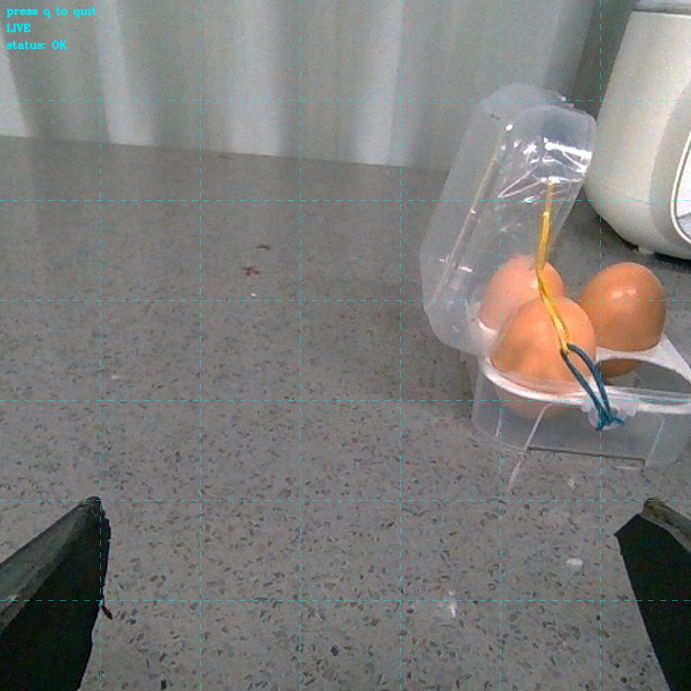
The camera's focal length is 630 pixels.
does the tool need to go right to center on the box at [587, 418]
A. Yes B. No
A.
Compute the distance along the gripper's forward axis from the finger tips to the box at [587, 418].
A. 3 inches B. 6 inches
B.
